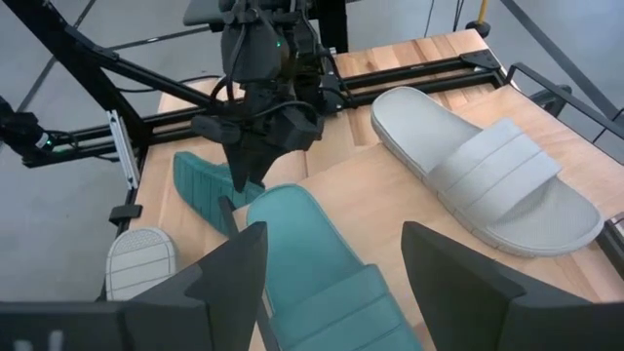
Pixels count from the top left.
What distance separates the teal-green rubber slide sandal at column 332, row 302 from the camera? Use a full sentence.

The picture puts the teal-green rubber slide sandal at column 332, row 302 at a depth of 241 millimeters.

sideways offset the pale grey slide at column 486, row 169 vs gripper
Use a full sentence.

In the left-right direction, the pale grey slide at column 486, row 169 is displaced from the claw by 154 millimeters right.

Teleop check: in the wrist view, should I jog up or down to line up with the teal-green rubber slide sandal at column 332, row 302, and how far? Use a full sentence.

Looking through the wrist camera, the vertical separation between the gripper's forward line and the teal-green rubber slide sandal at column 332, row 302 is 119 millimeters down.

